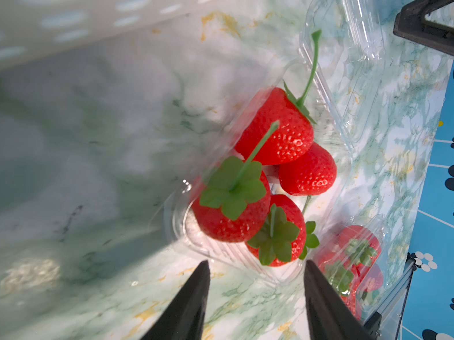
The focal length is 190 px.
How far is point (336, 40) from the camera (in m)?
0.156
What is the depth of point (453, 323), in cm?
46.6
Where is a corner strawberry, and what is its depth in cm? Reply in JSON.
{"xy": [281, 246], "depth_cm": 11.4}
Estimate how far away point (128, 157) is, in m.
0.086
